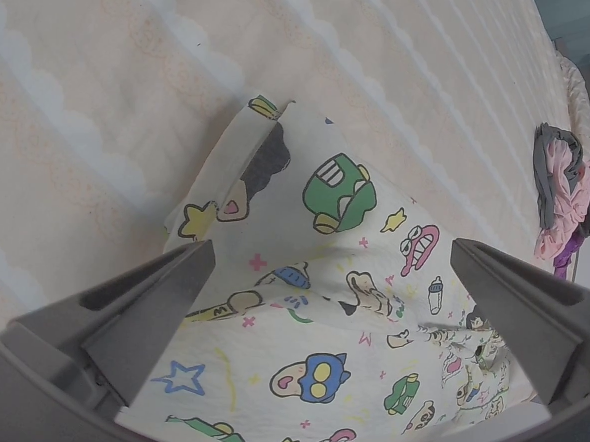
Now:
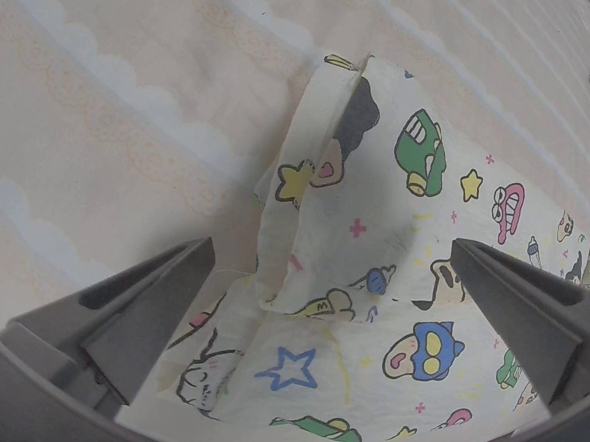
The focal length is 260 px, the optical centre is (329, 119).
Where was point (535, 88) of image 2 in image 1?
[473, 139]
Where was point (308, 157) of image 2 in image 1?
[213, 199]
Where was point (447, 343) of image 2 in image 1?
[336, 372]
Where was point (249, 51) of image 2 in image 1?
[176, 85]
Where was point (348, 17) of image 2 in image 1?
[287, 57]
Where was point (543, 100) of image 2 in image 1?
[478, 151]
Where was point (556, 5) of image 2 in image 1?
[519, 54]
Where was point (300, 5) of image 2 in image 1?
[239, 38]
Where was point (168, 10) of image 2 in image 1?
[103, 29]
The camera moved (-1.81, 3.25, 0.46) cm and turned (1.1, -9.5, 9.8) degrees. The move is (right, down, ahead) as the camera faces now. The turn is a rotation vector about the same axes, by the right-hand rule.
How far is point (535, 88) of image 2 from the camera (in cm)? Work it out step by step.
In image 1: (473, 139)
Lens distortion: too large to triangulate
Depth by eye ~ 25.6 cm
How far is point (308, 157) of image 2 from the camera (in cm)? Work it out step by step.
In image 1: (213, 199)
Lens distortion: too large to triangulate
Depth by eye ~ 11.9 cm
